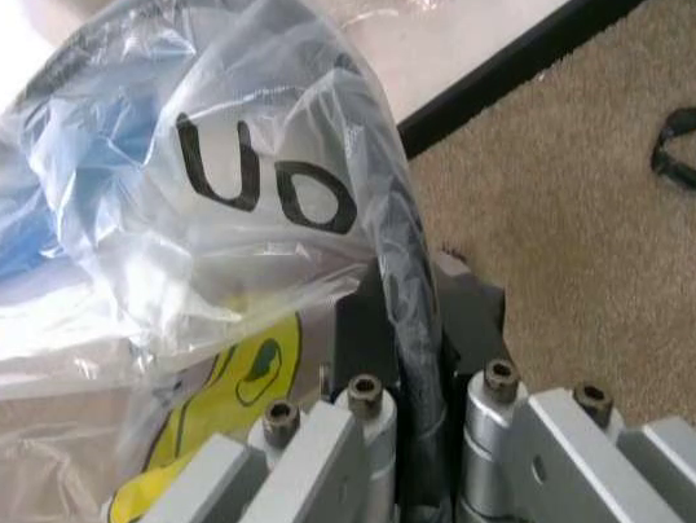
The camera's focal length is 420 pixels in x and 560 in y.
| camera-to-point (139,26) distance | 5.3 inches |
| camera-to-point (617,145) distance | 16.2 inches |
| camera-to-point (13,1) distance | 10.4 inches |
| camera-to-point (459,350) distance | 3.7 inches |
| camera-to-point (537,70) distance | 18.6 inches |
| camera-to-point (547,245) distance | 17.0 inches |
